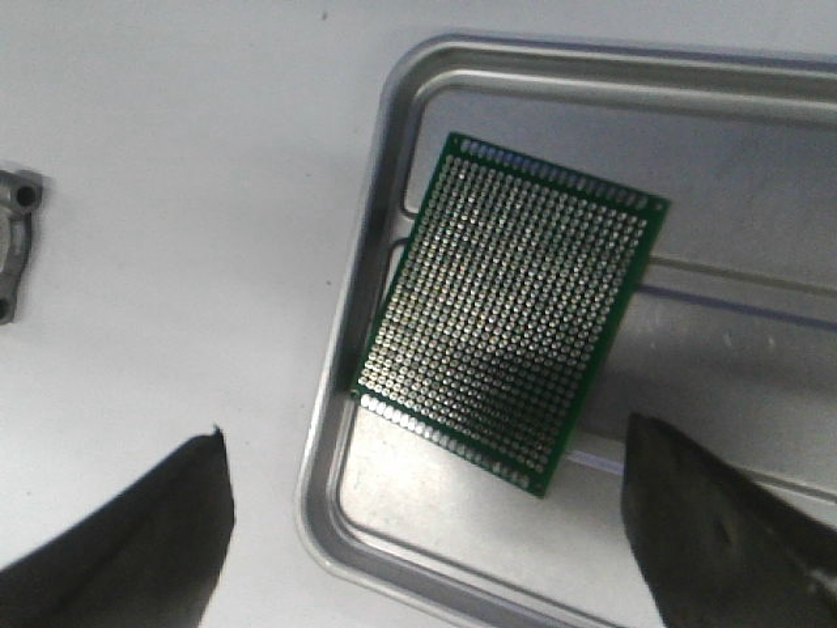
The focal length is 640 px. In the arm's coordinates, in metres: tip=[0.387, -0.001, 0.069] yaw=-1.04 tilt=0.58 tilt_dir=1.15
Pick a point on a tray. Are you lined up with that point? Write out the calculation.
Tray: at (725, 352)
Where the gripper would land: (492, 443)
Gap right in the picture ~ 0.054 m
Gap up in the picture ~ 0.021 m
Picture right, in the arm's axes = (cos(yaw), sin(yaw)) = (cos(-1.04), sin(-1.04)) = (0.506, -0.862)
Picture up, in the arm's axes = (-sin(yaw), cos(yaw)) = (0.862, 0.506)
Move = gap right * picture right + gap up * picture up = 0.054 * (0.506, -0.862) + 0.021 * (0.862, 0.506) = (0.045, -0.036) m
Target = tip + move = (0.387, -0.001) + (0.045, -0.036) = (0.432, -0.037) m
Length of the move = sqrt(0.045**2 + (-0.036)**2) = 0.058 m
Lined up (within 0.02 m)? 0.058 >= 0.02, so no
